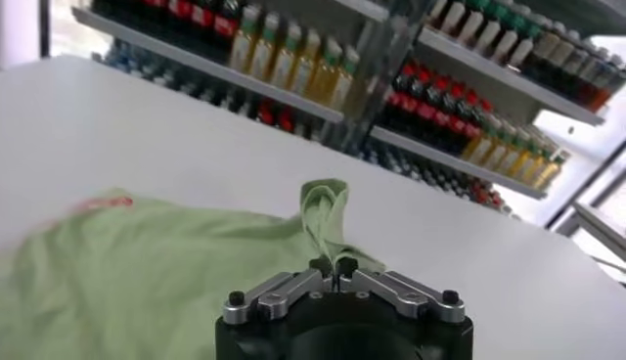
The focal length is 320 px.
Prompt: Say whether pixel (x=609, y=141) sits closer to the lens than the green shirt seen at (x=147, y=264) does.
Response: No

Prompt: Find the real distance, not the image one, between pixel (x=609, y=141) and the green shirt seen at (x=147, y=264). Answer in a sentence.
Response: It's about 97.4 inches.

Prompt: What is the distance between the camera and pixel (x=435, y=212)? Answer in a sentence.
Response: The camera is 24.3 inches from pixel (x=435, y=212).

